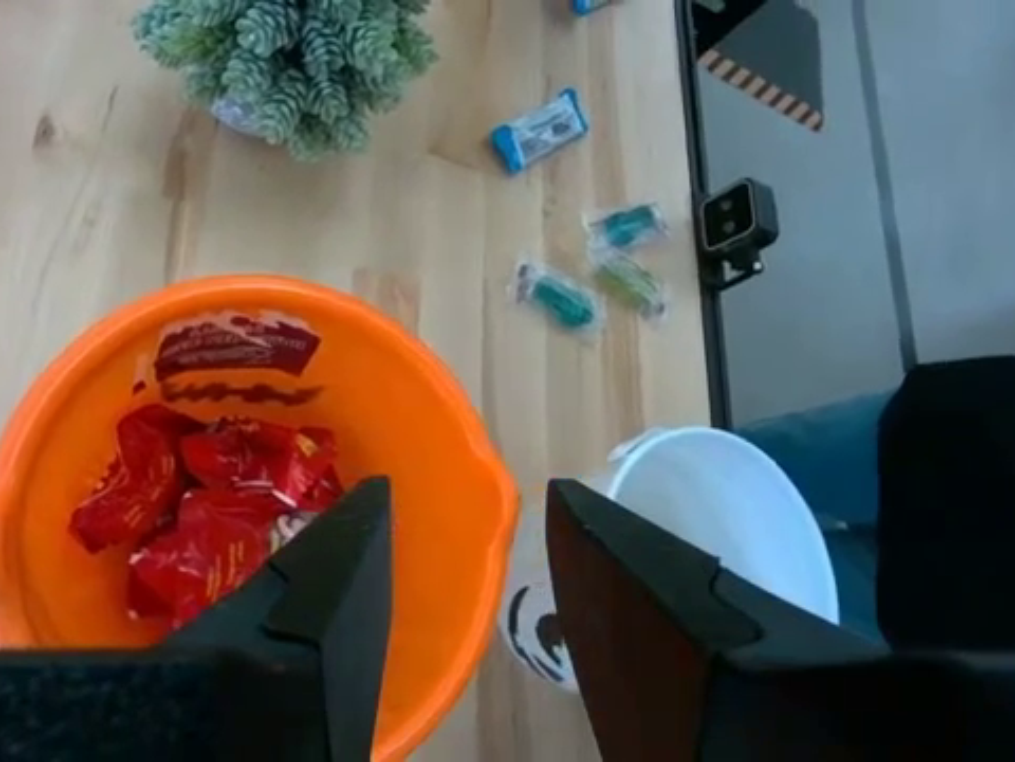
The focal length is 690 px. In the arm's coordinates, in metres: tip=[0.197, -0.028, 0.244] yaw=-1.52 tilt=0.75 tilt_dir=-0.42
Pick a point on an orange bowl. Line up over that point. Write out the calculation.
Orange bowl: pixel (235, 487)
Going straight down, the gripper lands at: (231, 573)
Gap right in the picture: about -0.011 m
Gap up in the picture: about 0.031 m
Picture right, in the arm's axes = (cos(yaw), sin(yaw)) = (cos(-1.52), sin(-1.52)) = (0.051, -0.999)
Picture up, in the arm's axes = (-sin(yaw), cos(yaw)) = (0.999, 0.051)
Move = gap right * picture right + gap up * picture up = -0.011 * (0.051, -0.999) + 0.031 * (0.999, 0.051) = (0.030, 0.013) m
Goal = tip + move = (0.197, -0.028) + (0.030, 0.013) = (0.227, -0.015) m
Length of the move = sqrt(0.030^2 + 0.013^2) = 0.033 m
Lined up to begin with (within 0.02 m)? 0.033 >= 0.02, so no
